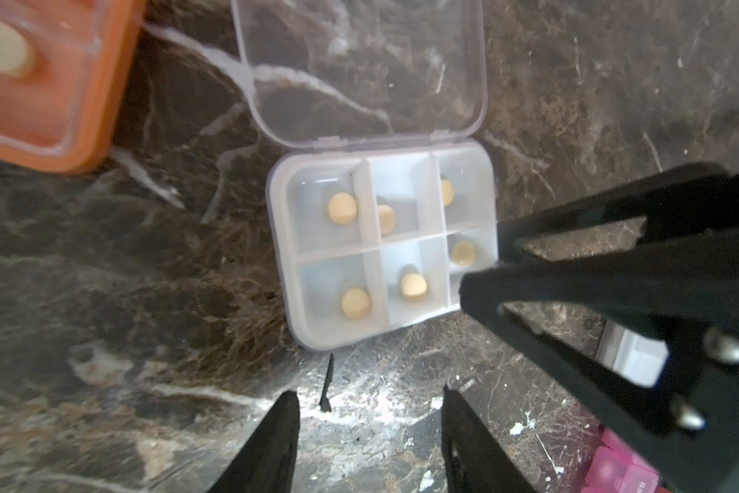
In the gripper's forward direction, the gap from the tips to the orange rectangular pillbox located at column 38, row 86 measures 2.5 cm.
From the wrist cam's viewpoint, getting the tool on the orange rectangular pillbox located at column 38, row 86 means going up.
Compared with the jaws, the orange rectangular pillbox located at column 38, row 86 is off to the left.
